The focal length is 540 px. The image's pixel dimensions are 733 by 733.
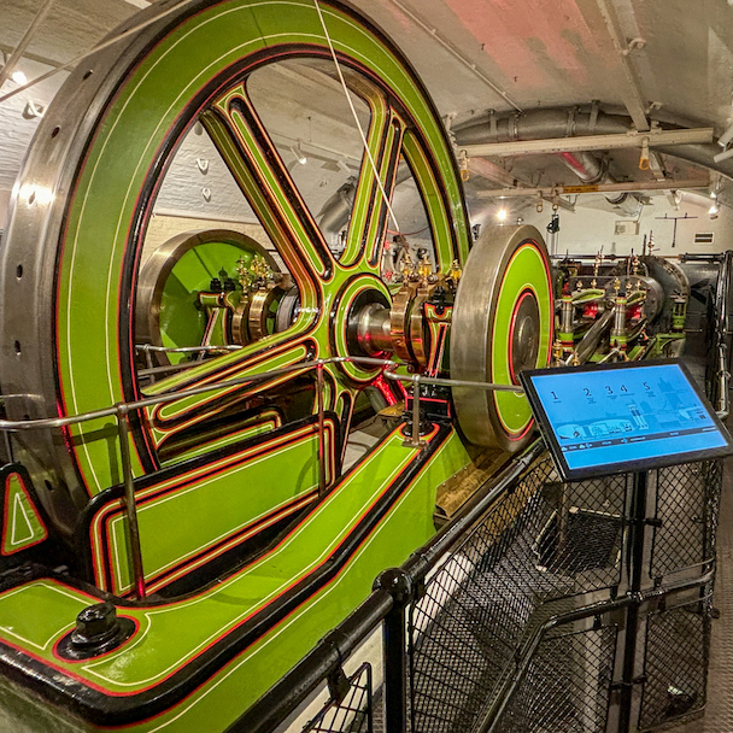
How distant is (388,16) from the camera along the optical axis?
4742 mm

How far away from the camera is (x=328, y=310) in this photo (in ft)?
8.52

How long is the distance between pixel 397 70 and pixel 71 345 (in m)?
2.22

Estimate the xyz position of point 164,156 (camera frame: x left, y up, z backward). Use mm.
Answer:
(648, 675, -1735)

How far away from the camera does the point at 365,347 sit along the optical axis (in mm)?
2734

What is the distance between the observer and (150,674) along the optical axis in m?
1.12

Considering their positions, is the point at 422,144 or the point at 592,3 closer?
the point at 422,144

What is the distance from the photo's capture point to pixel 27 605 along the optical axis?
51.1 inches

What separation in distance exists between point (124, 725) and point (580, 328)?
220 inches

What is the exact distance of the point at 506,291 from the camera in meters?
2.45

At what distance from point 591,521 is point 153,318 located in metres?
2.80

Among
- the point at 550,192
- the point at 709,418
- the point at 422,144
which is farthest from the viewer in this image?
the point at 550,192

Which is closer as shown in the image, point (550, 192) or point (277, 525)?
point (277, 525)

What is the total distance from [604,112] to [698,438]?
6.72 m

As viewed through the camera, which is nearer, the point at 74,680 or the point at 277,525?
the point at 74,680

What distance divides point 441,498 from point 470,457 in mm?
385

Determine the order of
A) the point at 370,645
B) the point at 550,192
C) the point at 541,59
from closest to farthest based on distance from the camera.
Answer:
1. the point at 370,645
2. the point at 541,59
3. the point at 550,192

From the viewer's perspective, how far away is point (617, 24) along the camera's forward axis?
4.04 meters

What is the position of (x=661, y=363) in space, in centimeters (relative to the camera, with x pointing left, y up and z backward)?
(-91, 1, -166)

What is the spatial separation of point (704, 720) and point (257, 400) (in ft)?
7.79

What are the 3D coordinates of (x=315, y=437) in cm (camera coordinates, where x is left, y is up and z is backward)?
(22, -30, -232)

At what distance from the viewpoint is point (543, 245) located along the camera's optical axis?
283cm

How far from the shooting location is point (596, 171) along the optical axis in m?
8.98
